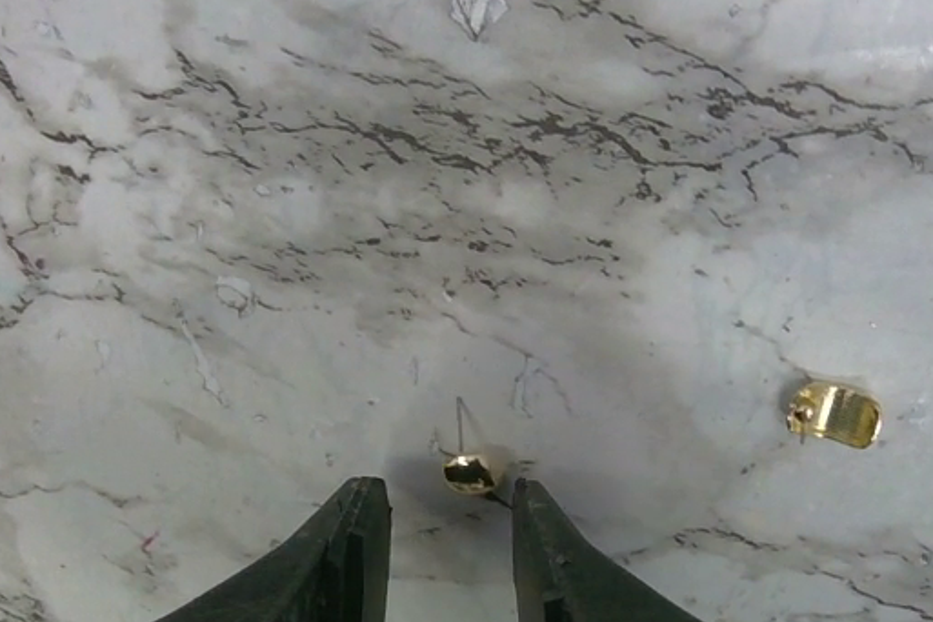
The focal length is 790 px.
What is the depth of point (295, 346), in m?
0.154
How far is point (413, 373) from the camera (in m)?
0.151
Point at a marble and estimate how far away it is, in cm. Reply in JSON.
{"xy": [206, 217], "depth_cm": 14.9}
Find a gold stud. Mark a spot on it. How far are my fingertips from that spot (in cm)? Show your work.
Where the fingertips would meet: at (447, 495), depth ≈ 14.9 cm
Gold stud: at (832, 410), depth ≈ 13.4 cm
Ahead = object depth - fingertip depth = 13.4 - 14.9 = -1.5 cm
Right of the fingertips ≈ 6.6 cm
Down from the fingertips ≈ -1.6 cm
Straight-line distance = sqrt(ahead^2 + right^2 + down^2) = sqrt((-1.5)^2 + 6.6^2 + (-1.6)^2) = 7.0 cm
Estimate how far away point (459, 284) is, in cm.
14.2
